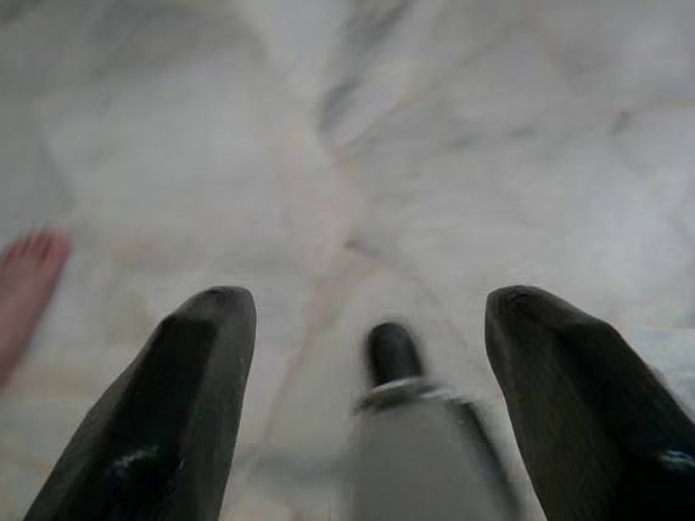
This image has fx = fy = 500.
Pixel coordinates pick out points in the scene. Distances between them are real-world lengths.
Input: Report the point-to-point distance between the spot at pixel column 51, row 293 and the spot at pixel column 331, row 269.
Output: roughly 44.1 cm
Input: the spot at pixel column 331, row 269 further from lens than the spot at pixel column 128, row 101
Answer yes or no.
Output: no
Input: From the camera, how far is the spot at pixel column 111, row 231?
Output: roughly 75.1 cm
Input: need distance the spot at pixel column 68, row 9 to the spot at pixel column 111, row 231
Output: roughly 38.9 cm
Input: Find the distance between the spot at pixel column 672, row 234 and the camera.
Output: roughly 63.9 cm
